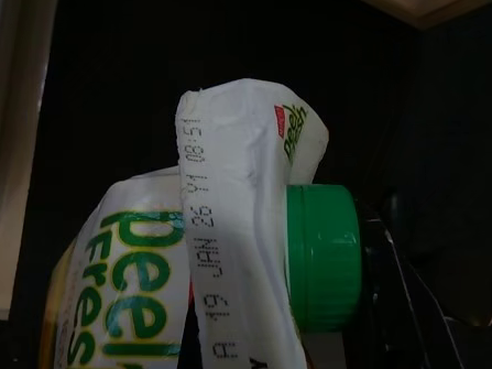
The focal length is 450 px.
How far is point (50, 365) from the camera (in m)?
0.094
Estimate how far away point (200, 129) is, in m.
0.080
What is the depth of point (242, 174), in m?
0.076
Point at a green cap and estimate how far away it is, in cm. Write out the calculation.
Position in the image: (324, 274)
Edge pixels: (324, 185), (324, 330)
Span in pixels = 330 - 185 = 145 px
Real span ~ 2.5 cm
Distance = focal length * real span / span in pixels = 450 * 2.5 / 145 = 7.8 cm
